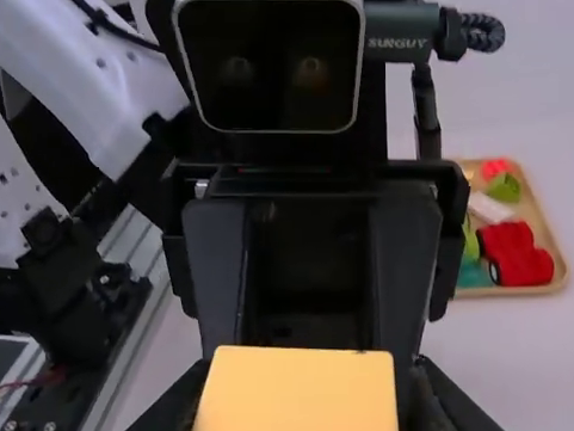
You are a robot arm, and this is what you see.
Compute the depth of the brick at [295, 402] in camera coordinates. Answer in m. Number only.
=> 0.075
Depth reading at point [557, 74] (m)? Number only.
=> 0.707
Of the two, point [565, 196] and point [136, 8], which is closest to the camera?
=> point [565, 196]
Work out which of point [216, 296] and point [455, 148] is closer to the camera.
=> point [216, 296]
